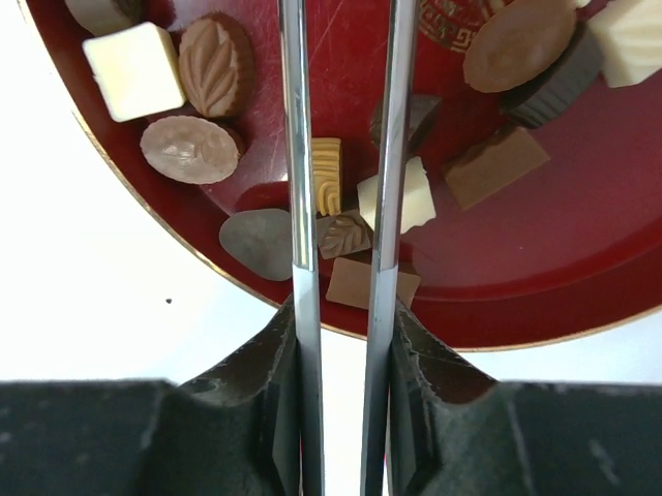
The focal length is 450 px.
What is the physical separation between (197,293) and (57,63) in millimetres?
109

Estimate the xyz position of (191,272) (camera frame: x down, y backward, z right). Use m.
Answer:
(0.011, -0.211, -0.064)

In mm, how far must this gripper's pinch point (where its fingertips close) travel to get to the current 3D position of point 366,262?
36

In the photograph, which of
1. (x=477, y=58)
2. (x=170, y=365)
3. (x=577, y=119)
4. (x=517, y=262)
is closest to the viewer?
(x=477, y=58)

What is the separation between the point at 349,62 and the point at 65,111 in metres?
0.115

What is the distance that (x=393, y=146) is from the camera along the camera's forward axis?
3.60 inches

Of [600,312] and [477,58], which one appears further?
[600,312]

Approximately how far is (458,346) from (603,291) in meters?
0.068

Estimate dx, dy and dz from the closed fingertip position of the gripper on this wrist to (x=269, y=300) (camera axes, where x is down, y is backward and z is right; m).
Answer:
(0.004, -0.033, -0.030)

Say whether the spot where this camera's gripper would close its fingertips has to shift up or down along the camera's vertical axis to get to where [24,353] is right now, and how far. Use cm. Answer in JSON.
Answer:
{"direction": "down", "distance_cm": 3.8}

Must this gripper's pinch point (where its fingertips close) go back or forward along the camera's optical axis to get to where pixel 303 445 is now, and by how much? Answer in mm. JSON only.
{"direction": "back", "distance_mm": 45}

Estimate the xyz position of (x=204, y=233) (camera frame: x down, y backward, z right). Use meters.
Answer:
(-0.006, -0.180, -0.050)

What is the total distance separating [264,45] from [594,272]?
167 mm

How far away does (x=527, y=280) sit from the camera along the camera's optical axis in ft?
0.649

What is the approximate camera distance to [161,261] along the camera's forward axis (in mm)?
209

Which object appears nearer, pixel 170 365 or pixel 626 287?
pixel 626 287

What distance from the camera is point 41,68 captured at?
176 mm

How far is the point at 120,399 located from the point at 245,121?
153mm

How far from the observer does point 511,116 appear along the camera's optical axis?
0.155m

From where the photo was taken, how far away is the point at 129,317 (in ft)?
0.733

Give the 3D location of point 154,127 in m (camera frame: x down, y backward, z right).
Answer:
(-0.044, -0.164, -0.064)

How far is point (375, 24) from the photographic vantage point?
15.7cm

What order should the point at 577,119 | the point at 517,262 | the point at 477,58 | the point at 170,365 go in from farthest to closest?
1. the point at 170,365
2. the point at 517,262
3. the point at 577,119
4. the point at 477,58

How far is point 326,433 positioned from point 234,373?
0.188m

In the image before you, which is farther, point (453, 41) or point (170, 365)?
point (170, 365)

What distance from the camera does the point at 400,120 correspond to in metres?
0.091

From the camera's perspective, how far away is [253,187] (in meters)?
0.186
